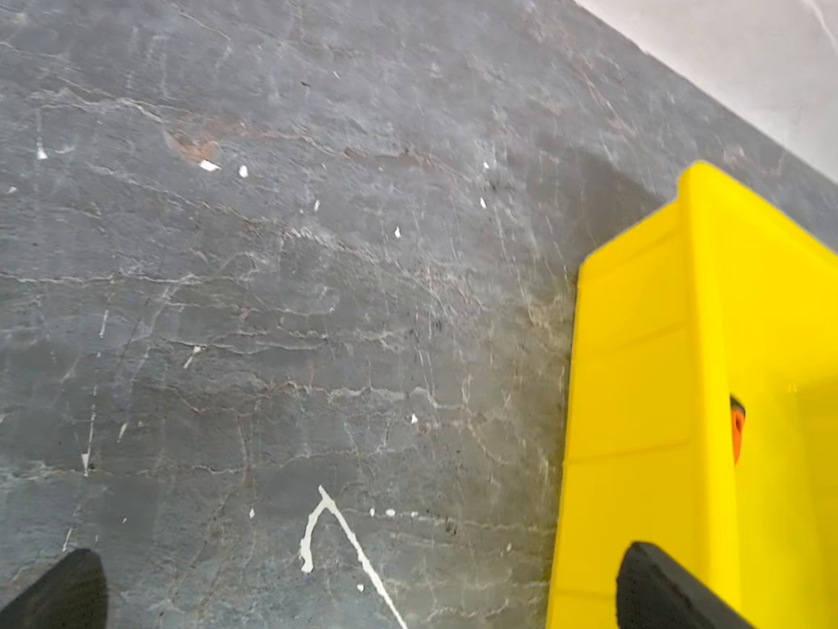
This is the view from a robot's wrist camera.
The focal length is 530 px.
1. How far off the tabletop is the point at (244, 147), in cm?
0.0
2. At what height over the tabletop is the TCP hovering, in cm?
8.7
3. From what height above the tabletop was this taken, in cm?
18.6
